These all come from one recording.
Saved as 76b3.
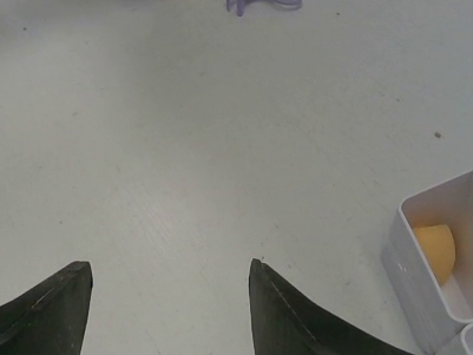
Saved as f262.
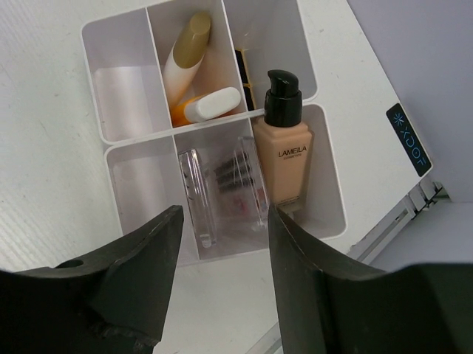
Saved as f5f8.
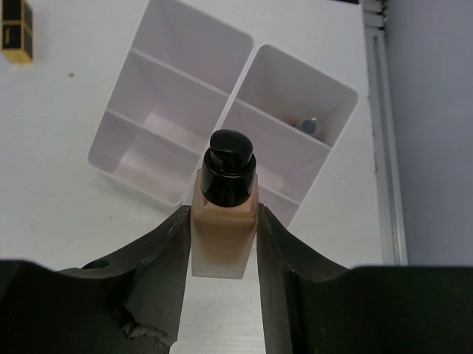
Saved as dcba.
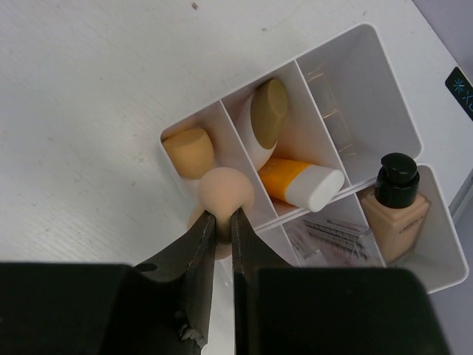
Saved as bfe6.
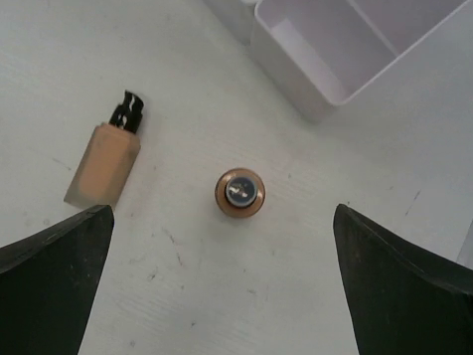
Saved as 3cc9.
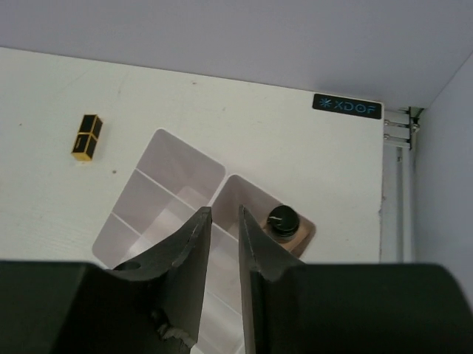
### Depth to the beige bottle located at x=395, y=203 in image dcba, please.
It's 6.9 inches away.

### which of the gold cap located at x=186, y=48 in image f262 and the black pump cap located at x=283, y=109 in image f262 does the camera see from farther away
That would be the gold cap.

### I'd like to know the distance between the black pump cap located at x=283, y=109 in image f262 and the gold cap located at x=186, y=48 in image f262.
Estimated: 3.6 inches.

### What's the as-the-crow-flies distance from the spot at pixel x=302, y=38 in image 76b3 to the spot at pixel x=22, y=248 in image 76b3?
It comes to 15.2 inches.

